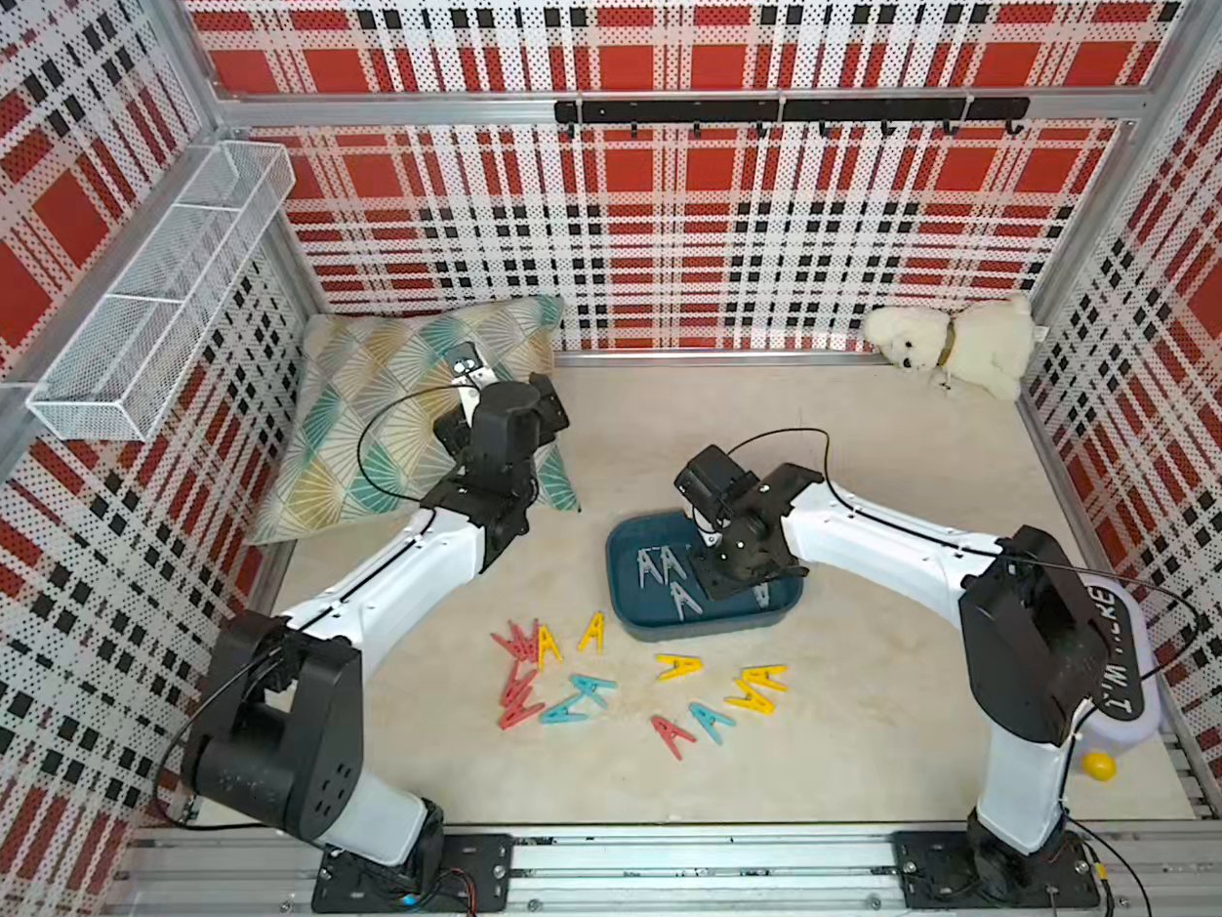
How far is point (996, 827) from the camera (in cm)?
64.1
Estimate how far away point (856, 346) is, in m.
1.277
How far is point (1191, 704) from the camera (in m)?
0.892
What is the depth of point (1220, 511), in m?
0.843
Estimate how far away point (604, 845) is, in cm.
77.4
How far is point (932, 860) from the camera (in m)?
0.753
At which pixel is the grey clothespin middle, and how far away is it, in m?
(683, 600), 0.944 m
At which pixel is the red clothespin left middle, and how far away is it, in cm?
(514, 688), 86.9 cm
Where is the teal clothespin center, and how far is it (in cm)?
(708, 718), 84.9 cm
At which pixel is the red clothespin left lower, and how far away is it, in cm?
(513, 710), 85.5 cm
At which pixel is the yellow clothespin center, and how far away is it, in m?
(680, 665), 0.890 m
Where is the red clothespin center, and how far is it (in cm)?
(668, 729), 84.2 cm
